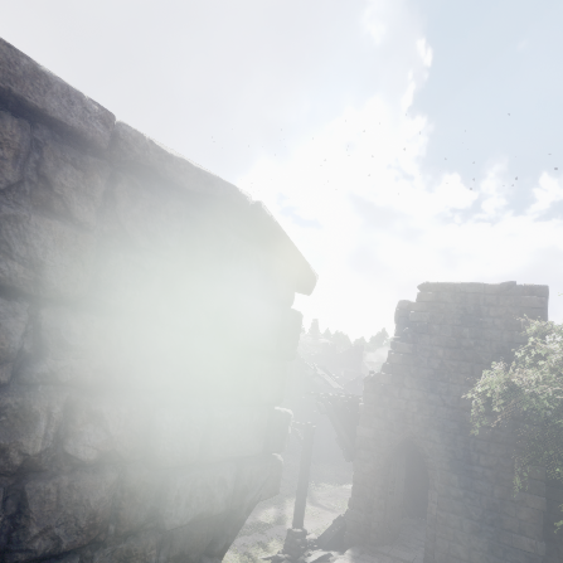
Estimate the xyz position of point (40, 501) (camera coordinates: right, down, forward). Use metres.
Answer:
(-1.19, 1.09, 1.99)

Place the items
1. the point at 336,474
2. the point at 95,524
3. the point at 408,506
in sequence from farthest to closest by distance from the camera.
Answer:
the point at 336,474 → the point at 408,506 → the point at 95,524

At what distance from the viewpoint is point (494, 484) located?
42.9 feet

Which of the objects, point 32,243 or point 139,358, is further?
point 139,358

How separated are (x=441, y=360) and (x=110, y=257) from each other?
1457 cm

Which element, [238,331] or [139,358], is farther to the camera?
[238,331]

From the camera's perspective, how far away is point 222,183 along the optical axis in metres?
2.95

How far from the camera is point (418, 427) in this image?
14575 mm

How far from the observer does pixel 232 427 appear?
3056 mm

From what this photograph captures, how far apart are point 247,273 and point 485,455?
1367 centimetres

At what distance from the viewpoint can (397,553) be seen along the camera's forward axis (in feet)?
46.0

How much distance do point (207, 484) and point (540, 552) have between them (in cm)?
1401

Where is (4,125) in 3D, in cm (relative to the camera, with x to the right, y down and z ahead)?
(-127, -71, 183)

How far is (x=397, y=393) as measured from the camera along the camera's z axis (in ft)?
50.0

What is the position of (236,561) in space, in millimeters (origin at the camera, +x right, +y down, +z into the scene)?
(-1467, 9077, 13124)

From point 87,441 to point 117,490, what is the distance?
0.39m

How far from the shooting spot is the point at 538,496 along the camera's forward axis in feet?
40.9

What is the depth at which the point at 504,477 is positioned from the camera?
1301 cm

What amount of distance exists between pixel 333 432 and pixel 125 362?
37203 mm

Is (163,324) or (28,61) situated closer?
(28,61)

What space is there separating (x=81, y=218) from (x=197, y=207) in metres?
0.84

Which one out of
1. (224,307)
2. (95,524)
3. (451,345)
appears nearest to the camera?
(95,524)

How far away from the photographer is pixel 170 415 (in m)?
2.55
